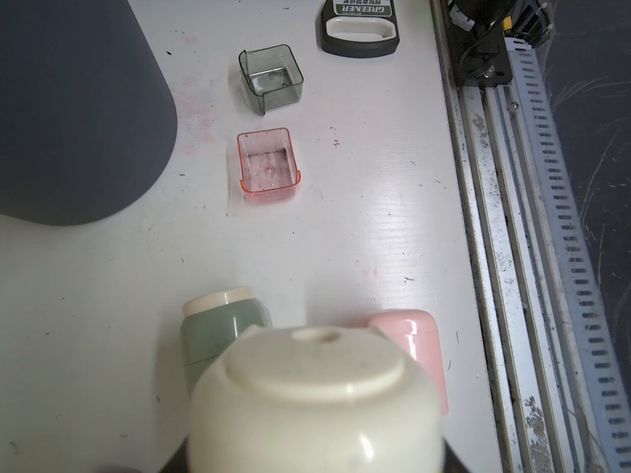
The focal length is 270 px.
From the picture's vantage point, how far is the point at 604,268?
288 millimetres

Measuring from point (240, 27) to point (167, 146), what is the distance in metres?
0.172

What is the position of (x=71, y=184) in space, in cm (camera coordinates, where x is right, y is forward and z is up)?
(-17.9, 19.9, 3.6)

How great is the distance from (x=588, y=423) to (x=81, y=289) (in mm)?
479

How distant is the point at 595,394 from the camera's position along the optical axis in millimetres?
257

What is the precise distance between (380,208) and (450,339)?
13.8 centimetres

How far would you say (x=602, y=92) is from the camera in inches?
13.52

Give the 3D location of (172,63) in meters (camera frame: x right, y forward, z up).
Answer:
(-0.160, 0.304, 0.183)

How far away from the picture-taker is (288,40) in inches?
12.76

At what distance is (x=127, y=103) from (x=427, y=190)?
0.282 m

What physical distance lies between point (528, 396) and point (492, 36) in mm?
378

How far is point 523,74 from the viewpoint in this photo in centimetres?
34.1

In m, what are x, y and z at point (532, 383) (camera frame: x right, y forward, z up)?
(0.207, 0.257, -0.131)

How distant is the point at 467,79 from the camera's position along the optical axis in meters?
0.321

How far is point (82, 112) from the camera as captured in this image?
171mm

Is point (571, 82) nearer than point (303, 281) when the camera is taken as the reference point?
No

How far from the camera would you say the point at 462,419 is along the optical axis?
246 mm

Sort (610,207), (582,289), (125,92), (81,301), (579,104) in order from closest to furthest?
(125,92), (81,301), (582,289), (610,207), (579,104)

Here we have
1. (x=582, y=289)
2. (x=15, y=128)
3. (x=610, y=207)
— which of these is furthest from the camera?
(x=610, y=207)

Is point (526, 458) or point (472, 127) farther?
point (472, 127)

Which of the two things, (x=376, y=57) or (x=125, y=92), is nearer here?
(x=125, y=92)

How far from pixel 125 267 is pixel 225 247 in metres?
0.091

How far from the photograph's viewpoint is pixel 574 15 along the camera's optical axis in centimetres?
37.0
